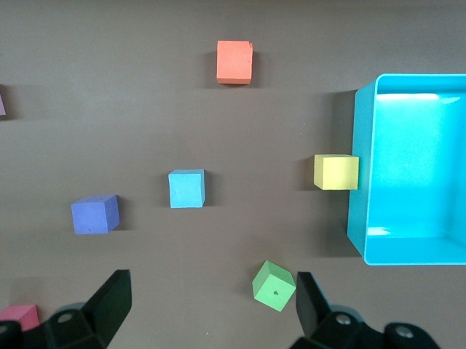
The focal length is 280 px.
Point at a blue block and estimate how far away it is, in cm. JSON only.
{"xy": [96, 216], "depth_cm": 51.7}
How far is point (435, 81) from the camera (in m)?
0.46
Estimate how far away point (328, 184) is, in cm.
50.5
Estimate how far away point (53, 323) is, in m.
0.10
